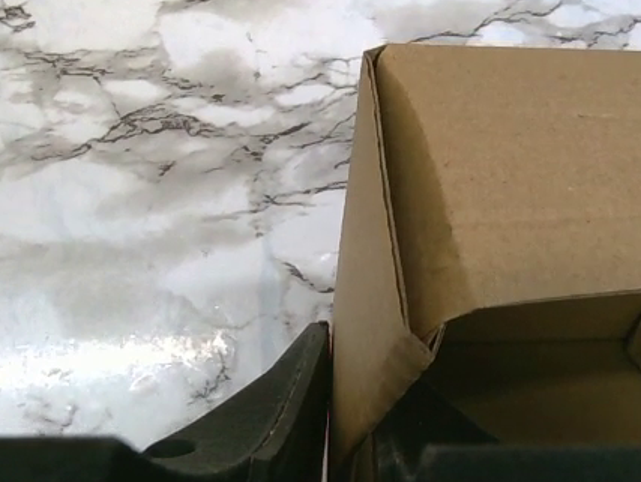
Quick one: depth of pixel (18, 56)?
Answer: 241 millimeters
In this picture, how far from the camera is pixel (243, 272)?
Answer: 226 millimeters
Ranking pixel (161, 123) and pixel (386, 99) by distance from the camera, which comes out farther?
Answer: Pixel (161, 123)
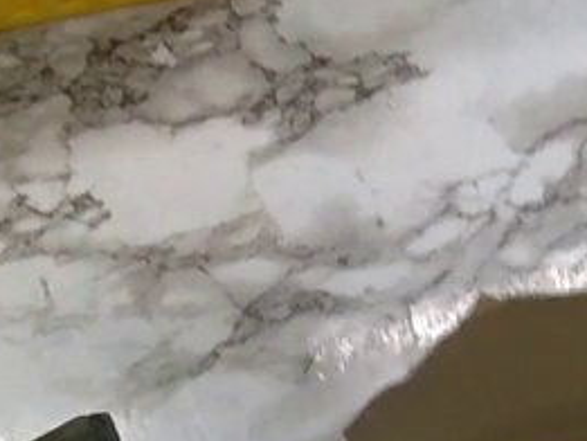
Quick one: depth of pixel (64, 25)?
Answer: 307 millimeters
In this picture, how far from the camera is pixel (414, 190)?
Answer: 308 millimeters
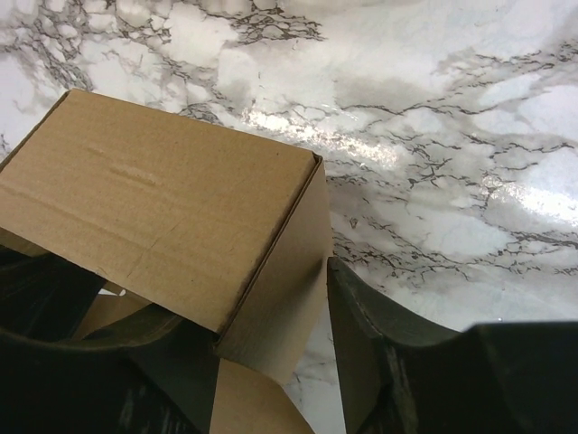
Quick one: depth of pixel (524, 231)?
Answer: 188 millimeters
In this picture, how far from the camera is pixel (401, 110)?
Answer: 208 millimeters
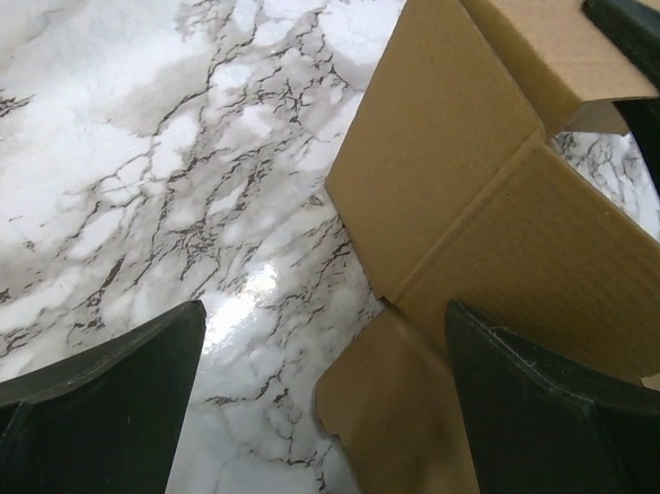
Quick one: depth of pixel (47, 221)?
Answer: 157 millimeters
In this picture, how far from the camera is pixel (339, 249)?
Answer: 191 millimeters
